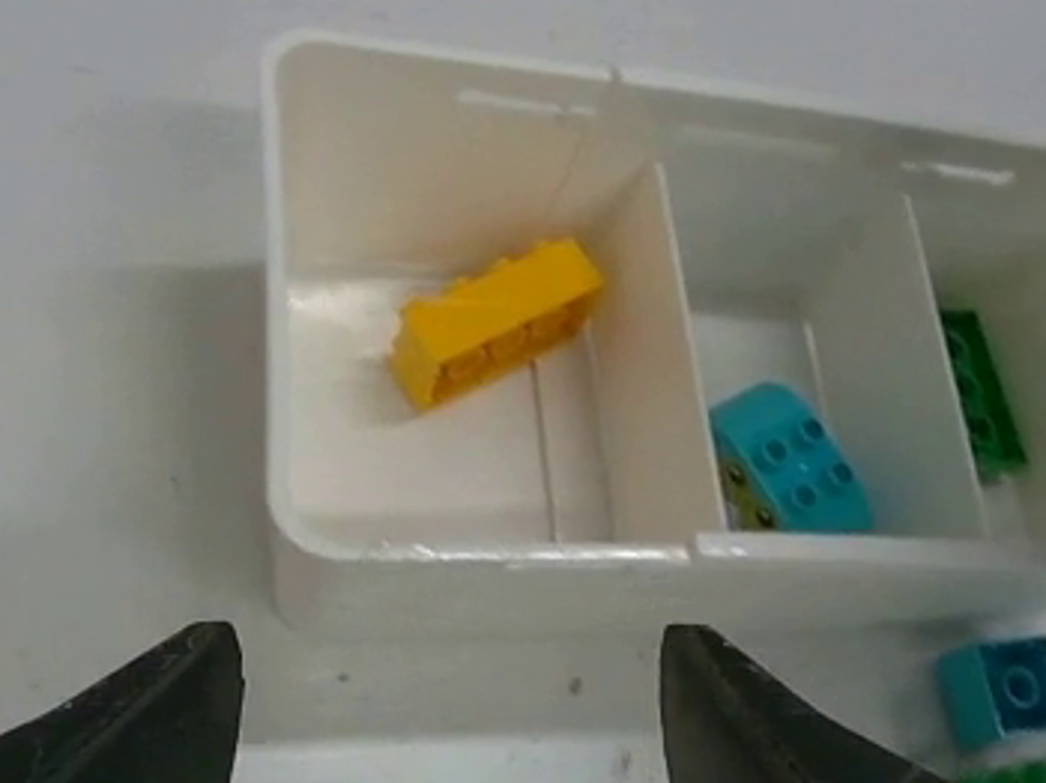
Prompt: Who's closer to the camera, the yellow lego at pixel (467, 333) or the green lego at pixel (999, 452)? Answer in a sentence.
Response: Between the yellow lego at pixel (467, 333) and the green lego at pixel (999, 452), the one more in the foreground is the yellow lego.

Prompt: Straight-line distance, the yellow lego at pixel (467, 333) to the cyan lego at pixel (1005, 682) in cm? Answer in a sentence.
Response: The segment joining the yellow lego at pixel (467, 333) and the cyan lego at pixel (1005, 682) has a length of 20.5 centimeters.

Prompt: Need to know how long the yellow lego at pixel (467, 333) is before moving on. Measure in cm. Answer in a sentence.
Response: The object referred to as the yellow lego at pixel (467, 333) is roughly 6.9 centimeters long.

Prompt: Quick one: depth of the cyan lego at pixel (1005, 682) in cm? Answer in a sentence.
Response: From where the picture was taken, the cyan lego at pixel (1005, 682) is about 37.5 centimeters away.

